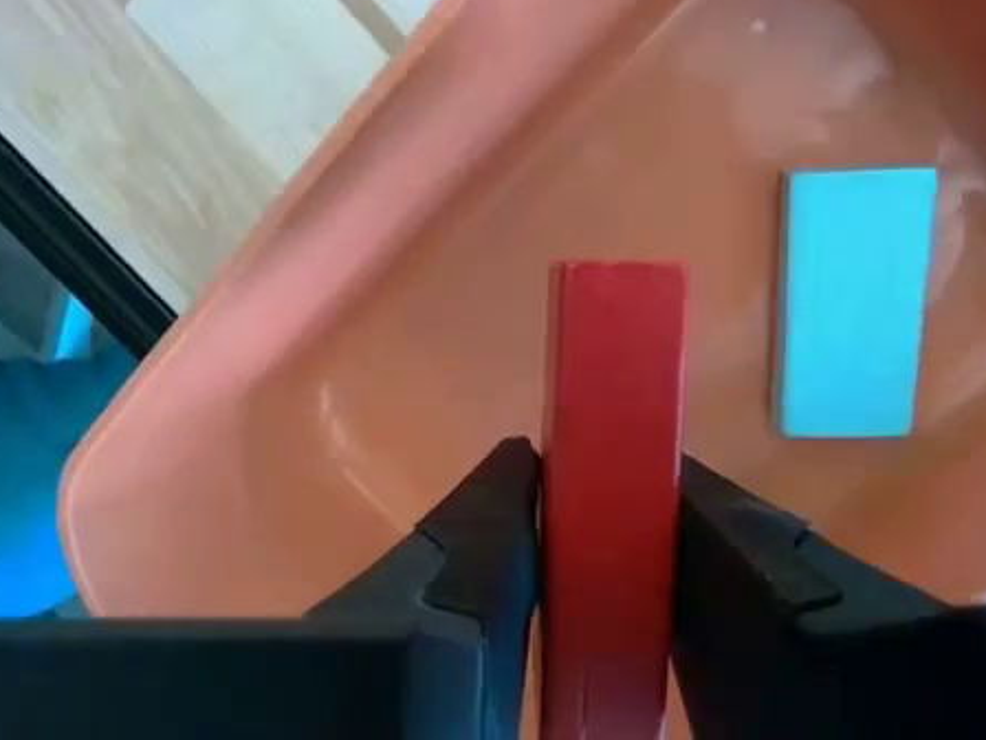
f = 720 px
From the camera's point of view, which is nearer: the red block at pixel column 612, row 388 or the teal-blue block at pixel column 855, row 298? Answer in a sentence. Answer: The red block is nearer the lens.
For my lab report, what is the width of the teal-blue block at pixel column 855, row 298? Give it in inches. Answer in a sentence. Answer: It's about 1.3in across.
I'd like the real length of the teal-blue block at pixel column 855, row 298, please. Give it in inches. Answer in a sentence. Answer: I make the teal-blue block at pixel column 855, row 298 about 2.5in.
